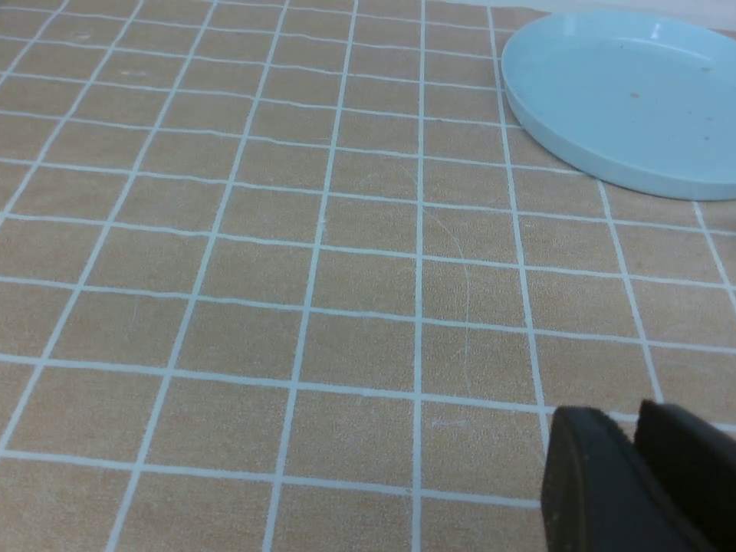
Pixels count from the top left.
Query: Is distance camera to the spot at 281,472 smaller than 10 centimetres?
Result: no
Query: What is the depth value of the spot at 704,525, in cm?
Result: 9.4 centimetres
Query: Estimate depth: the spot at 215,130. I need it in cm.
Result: 37.7 centimetres
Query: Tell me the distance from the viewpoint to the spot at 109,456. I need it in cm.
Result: 23.8 centimetres
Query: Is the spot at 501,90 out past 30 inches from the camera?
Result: no
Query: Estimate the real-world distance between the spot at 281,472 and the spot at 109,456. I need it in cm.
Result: 6.0 centimetres
